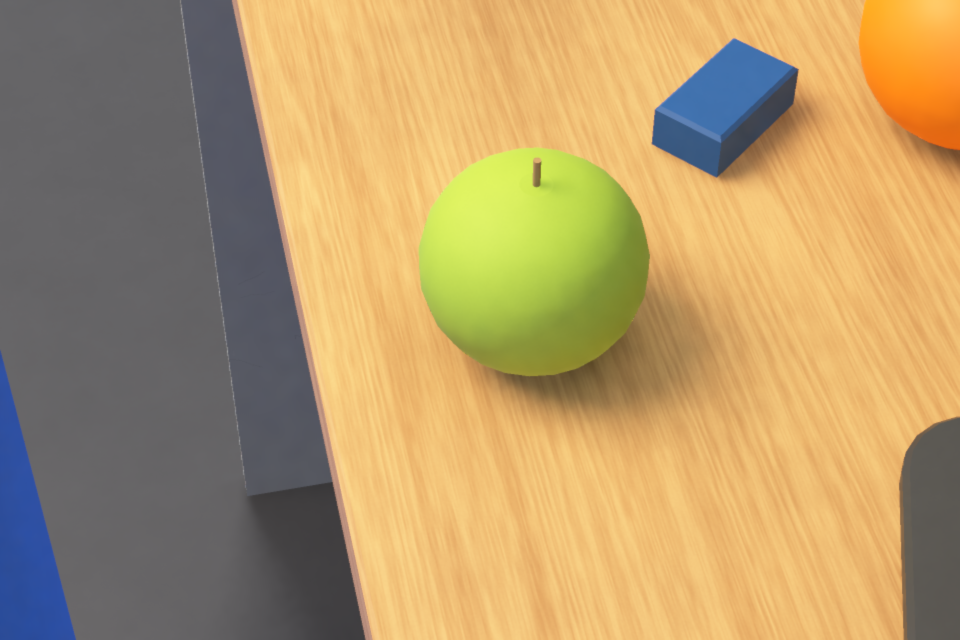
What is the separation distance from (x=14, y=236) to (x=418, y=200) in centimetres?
124.4

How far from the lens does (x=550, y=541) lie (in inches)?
23.77

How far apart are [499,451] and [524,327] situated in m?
0.045

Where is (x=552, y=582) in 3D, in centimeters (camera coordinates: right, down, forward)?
(2.2, 7.8, 59.4)

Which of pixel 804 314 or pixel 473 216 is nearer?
pixel 473 216

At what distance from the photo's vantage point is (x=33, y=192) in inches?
75.41

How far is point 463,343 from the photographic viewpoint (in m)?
0.624

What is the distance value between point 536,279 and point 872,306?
13.5 centimetres

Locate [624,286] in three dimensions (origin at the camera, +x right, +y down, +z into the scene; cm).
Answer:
(4.5, -1.0, 61.3)

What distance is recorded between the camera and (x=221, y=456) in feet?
5.570

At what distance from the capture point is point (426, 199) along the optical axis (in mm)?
704

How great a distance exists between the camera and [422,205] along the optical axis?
0.702m

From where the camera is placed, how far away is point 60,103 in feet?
6.570

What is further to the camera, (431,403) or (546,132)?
(546,132)

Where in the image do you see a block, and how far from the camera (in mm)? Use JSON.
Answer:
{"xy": [724, 107], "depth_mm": 708}

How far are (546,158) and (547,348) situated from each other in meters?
0.060

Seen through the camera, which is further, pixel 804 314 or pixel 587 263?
pixel 804 314

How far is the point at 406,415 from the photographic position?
637 millimetres
